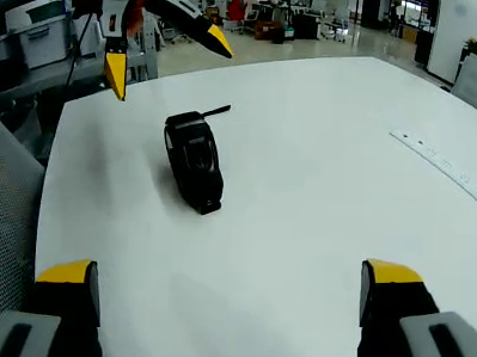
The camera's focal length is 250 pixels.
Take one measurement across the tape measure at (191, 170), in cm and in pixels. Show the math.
Actual span ≈ 10.0 cm
Edge pixels: (189, 204), (197, 113)
Apparent span = √((197 - 189)² + (204 - 113)²) = 91 px
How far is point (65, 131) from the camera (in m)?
0.404
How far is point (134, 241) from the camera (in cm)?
23.0
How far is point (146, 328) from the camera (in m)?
0.157
